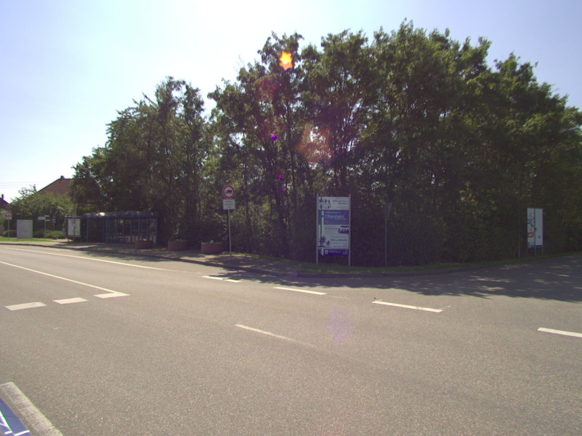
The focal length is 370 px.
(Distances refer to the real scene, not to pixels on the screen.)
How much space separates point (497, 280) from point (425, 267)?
3374mm

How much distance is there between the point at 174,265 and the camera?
15.9 m

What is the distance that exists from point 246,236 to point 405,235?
9.76m

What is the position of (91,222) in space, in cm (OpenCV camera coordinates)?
(-1998, 47, 3638)

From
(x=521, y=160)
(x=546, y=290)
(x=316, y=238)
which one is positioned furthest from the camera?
(x=521, y=160)

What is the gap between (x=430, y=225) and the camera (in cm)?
1701

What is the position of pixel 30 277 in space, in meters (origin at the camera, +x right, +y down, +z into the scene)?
(-7.65, 1.70, 10.66)

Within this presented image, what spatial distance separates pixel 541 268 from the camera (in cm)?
1671

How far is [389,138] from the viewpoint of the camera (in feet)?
49.1

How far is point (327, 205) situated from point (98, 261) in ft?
36.3

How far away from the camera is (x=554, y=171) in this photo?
86.0 ft

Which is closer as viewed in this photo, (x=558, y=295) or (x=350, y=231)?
(x=558, y=295)

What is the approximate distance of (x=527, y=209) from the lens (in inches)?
946

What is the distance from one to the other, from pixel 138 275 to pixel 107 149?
21987 millimetres

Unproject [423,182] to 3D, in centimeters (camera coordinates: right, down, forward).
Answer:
(598, -157, 1669)

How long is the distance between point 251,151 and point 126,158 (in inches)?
442

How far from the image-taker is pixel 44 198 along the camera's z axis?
2560 inches

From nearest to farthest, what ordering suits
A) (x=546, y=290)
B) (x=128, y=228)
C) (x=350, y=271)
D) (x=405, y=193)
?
(x=546, y=290) < (x=350, y=271) < (x=405, y=193) < (x=128, y=228)

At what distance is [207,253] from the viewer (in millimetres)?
19980

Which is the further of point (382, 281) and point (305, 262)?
point (305, 262)

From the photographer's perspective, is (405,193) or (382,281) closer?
(382,281)

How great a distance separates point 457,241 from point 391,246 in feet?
14.8

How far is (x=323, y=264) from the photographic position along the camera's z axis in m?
15.1
